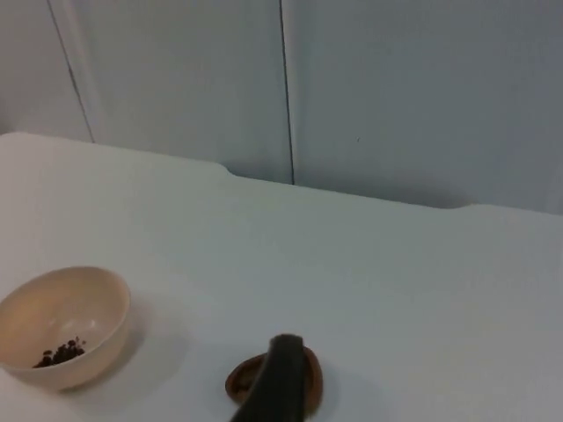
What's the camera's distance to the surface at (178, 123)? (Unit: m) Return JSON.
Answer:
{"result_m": 0.90}
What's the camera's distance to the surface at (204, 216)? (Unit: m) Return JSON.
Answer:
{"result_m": 0.80}
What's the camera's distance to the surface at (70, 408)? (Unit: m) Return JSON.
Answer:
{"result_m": 0.54}
